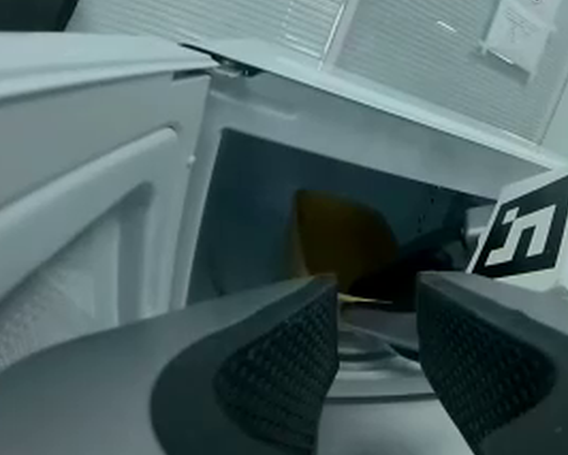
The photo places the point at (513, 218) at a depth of 5.1in.
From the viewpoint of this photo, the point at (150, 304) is 6.6in away.
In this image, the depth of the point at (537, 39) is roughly 32.8in.
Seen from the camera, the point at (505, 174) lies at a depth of 6.7in.
